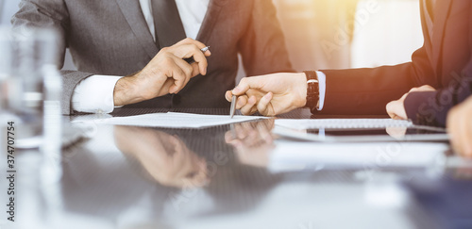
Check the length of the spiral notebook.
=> Approx. 0.191 metres
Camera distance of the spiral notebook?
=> Approx. 0.890 metres
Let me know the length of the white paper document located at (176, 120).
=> Approx. 0.269 metres
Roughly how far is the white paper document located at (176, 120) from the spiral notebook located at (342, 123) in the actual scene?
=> Approx. 0.265 metres
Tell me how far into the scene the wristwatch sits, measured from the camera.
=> Approx. 1.164 metres
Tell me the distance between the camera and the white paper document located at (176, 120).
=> Approx. 1.000 metres
